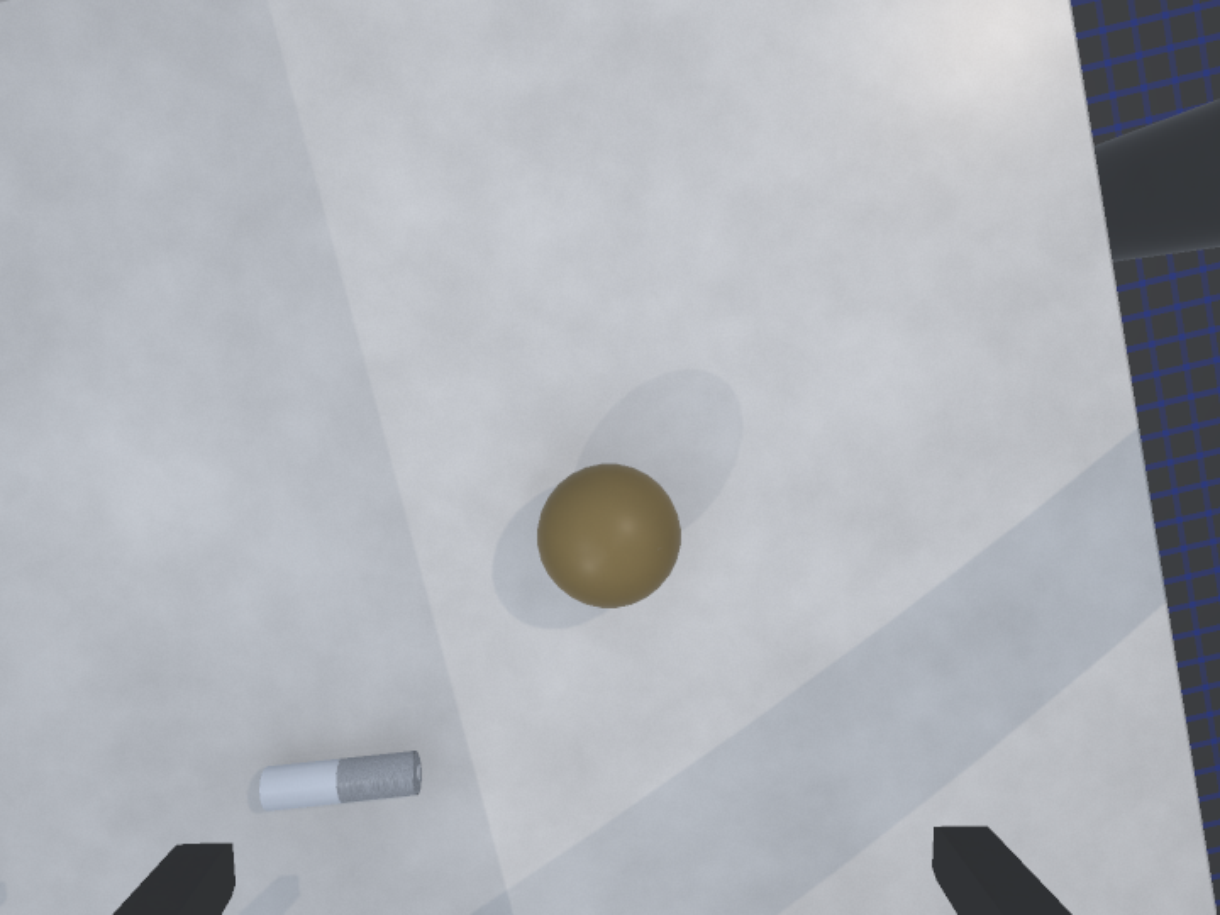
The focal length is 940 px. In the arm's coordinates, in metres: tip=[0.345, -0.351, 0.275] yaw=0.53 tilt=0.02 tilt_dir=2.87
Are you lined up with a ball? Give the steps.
Ball: at (609, 536)
Where the gripper would land: (591, 520)
Error right in the picture ≈ 0.006 m
Error up in the picture ≈ -0.005 m
Picture right, in the arm's axes = (cos(yaw), sin(yaw)) = (cos(0.53), sin(0.53)) = (0.863, 0.506)
Picture up, in the arm's axes = (-sin(yaw), cos(yaw)) = (-0.506, 0.863)
Move = error right × picture right + error up × picture up = 0.006 × (0.863, 0.506) + (-0.005) × (-0.506, 0.863) = (0.008, -0.001) m
New position = tip + move = (0.345, -0.351) + (0.008, -0.001) = (0.353, -0.352) m
Length of the move = √(0.008² + (-0.001)²) = 0.008 m
Lined up (within 0.02 m)? 0.008 < 0.02, so yes
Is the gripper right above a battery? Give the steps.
Battery: at (341, 780)
Where the gripper would land: (591, 520)
Error right in the picture ≈ -0.107 m
Error up in the picture ≈ -0.117 m
Picture right, in the arm's axes = (cos(yaw), sin(yaw)) = (cos(0.53), sin(0.53)) = (0.863, 0.506)
Picture up, in the arm's axes = (-sin(yaw), cos(yaw)) = (-0.506, 0.863)
Move = error right × picture right + error up × picture up = -0.107 × (0.863, 0.506) + (-0.117) × (-0.506, 0.863) = (-0.033, -0.155) m
New position = tip + move = (0.345, -0.351) + (-0.033, -0.155) = (0.312, -0.506) m
Length of the move = √((-0.033)² + (-0.155)²) = 0.158 m
Lined up (within 0.02 m)? 0.158 ≥ 0.02, so no
